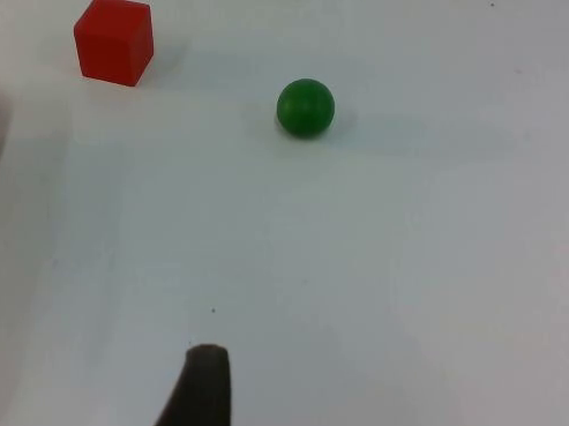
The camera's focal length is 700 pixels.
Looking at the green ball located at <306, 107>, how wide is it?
4.3 cm
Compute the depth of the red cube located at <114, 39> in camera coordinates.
54.8 cm
